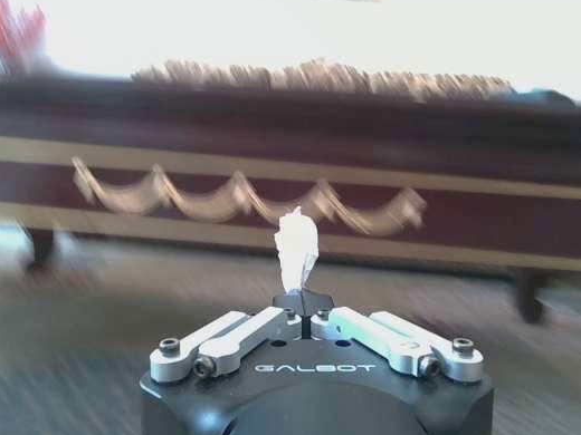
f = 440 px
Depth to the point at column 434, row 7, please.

213.6 centimeters

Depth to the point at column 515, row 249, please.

55.3 centimeters

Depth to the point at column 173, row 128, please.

54.3 centimeters

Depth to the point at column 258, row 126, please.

54.3 centimeters

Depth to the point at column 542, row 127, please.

51.7 centimeters

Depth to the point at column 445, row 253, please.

56.3 centimeters

